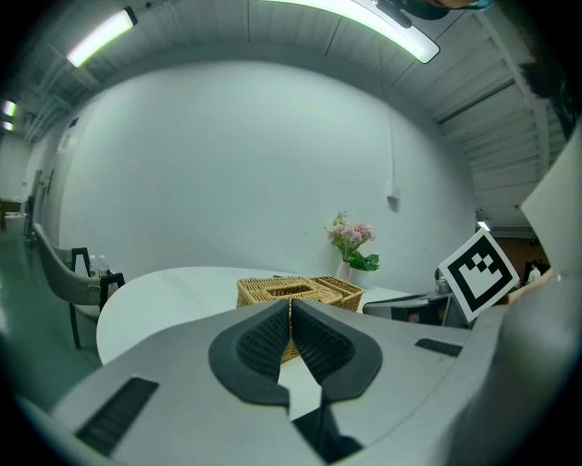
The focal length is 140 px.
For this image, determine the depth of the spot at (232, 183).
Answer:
approximately 26.5 inches
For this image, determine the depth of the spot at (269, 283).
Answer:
approximately 11.1 inches
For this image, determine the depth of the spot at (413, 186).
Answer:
approximately 34.7 inches
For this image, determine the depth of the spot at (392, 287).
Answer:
approximately 33.7 inches
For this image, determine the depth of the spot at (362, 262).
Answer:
approximately 25.1 inches
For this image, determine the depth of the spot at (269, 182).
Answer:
approximately 27.6 inches
